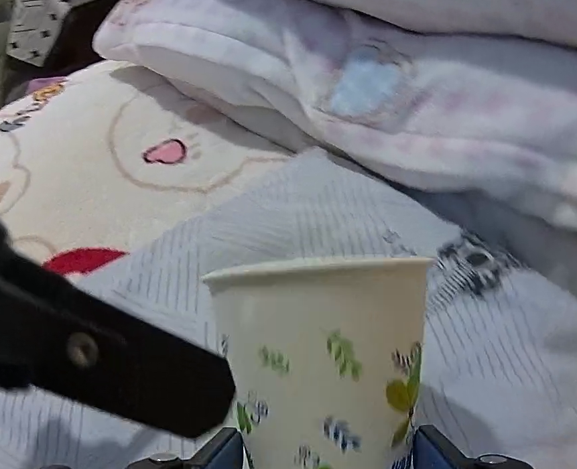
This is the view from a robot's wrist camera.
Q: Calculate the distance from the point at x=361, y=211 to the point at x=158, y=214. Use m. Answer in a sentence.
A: Measured in 3D, the distance from the point at x=361, y=211 to the point at x=158, y=214 is 0.152 meters.
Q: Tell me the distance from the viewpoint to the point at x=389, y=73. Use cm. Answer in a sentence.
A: The point at x=389, y=73 sits 30.6 centimeters from the camera.
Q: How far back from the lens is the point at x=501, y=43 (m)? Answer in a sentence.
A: Seen from the camera, the point at x=501, y=43 lies at a depth of 0.257 meters.
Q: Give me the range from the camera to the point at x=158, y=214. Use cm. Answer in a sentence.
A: The distance from the camera to the point at x=158, y=214 is 36.4 centimeters.
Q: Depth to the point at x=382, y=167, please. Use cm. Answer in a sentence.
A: From the viewpoint of this photo, the point at x=382, y=167 is 31.4 centimeters away.
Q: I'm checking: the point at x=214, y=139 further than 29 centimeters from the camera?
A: yes
